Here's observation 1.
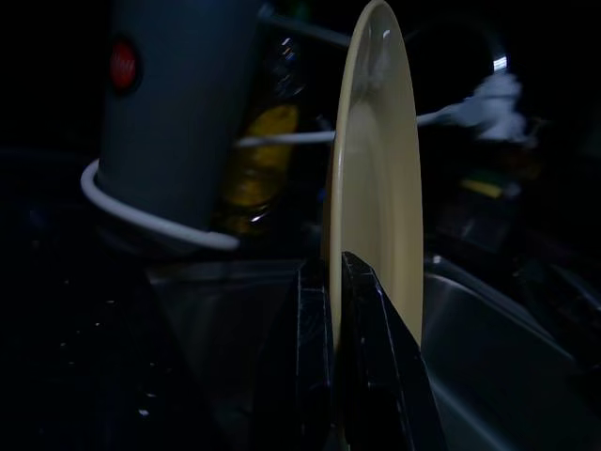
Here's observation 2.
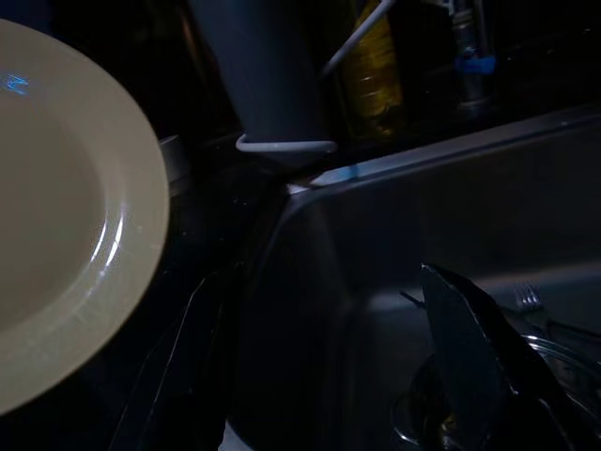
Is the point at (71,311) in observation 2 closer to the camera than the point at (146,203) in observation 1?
Yes
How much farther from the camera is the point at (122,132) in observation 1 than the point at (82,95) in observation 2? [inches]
3.5 inches
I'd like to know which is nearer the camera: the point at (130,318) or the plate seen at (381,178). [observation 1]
The plate seen at (381,178)
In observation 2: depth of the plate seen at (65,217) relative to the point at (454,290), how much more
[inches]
Approximately 5.1 inches
